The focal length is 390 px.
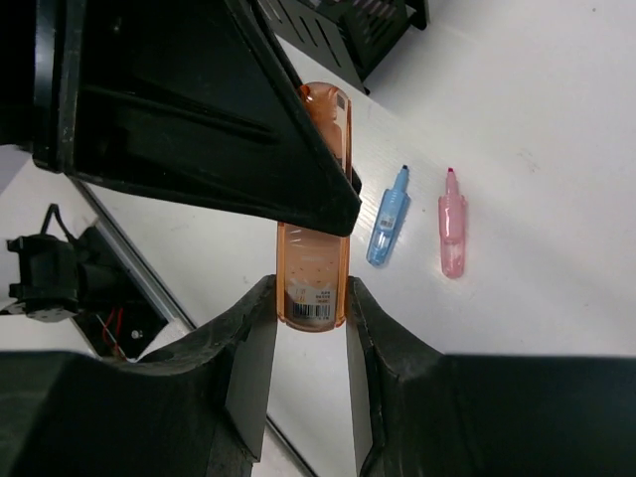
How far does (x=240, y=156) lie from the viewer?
0.372 feet

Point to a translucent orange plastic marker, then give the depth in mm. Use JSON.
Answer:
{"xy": [314, 260], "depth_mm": 135}

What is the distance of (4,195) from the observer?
632 millimetres

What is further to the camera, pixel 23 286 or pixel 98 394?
pixel 23 286

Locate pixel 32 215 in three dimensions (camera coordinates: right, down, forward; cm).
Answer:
(-46.0, -3.2, 60.2)

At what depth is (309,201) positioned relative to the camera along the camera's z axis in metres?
0.120

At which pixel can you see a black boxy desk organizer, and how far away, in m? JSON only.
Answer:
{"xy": [339, 40], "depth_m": 0.375}

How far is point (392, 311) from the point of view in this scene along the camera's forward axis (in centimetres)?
40.7

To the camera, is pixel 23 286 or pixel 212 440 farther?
pixel 23 286

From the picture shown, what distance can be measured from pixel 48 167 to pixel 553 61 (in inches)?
18.24

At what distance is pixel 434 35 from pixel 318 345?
379 millimetres

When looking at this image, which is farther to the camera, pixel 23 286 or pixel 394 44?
pixel 394 44

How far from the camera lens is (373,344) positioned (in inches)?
3.28

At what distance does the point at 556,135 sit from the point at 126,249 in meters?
0.540

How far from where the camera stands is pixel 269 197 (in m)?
0.119

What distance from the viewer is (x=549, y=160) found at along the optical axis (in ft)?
1.267

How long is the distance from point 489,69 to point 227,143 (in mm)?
405

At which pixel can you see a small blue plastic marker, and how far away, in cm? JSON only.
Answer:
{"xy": [390, 216], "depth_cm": 41.4}

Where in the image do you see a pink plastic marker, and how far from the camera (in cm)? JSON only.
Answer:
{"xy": [452, 224], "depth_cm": 39.4}

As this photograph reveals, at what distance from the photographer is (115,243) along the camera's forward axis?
53.6 centimetres

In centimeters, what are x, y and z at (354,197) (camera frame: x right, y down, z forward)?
(0.9, -1.2, 12.3)
